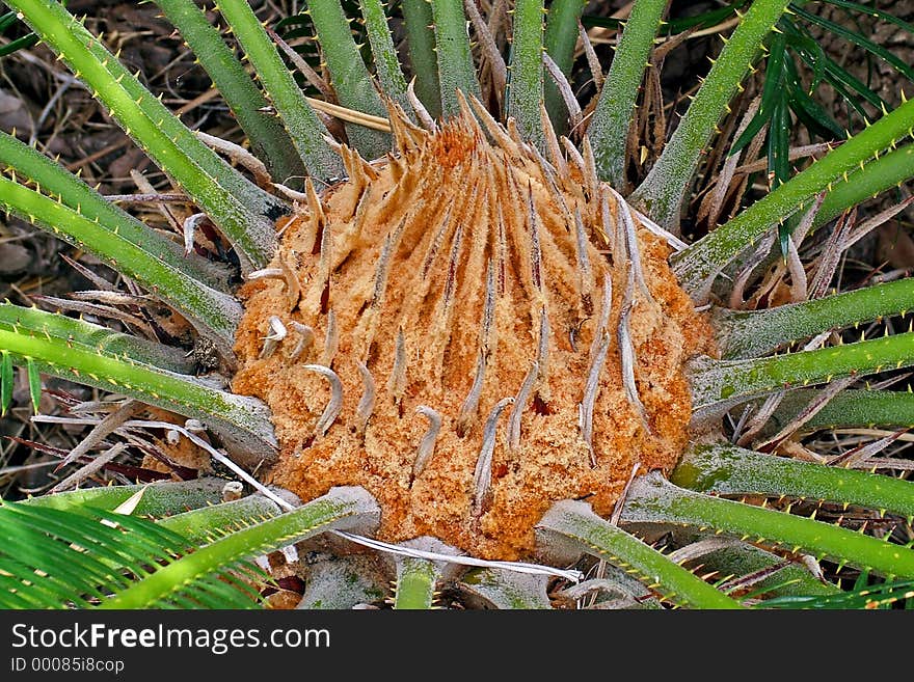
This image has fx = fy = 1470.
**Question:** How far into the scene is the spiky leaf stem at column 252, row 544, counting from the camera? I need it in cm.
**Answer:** About 88 centimetres

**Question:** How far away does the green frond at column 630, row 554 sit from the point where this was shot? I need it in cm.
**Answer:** About 92 centimetres

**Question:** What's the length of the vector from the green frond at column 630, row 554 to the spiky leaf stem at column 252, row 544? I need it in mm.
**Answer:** About 234 millimetres

